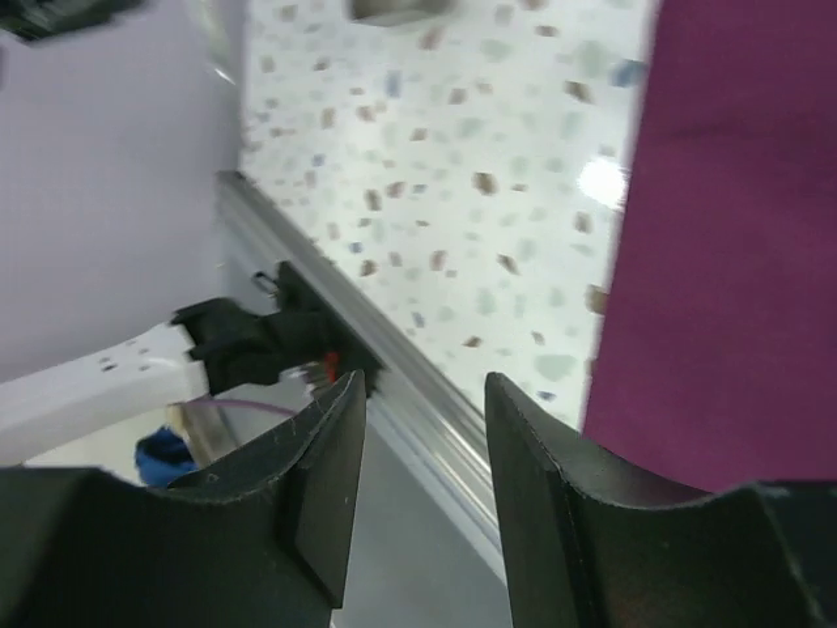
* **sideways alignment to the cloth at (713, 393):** Right: 0.154 m
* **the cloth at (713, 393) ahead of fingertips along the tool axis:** 0.064 m
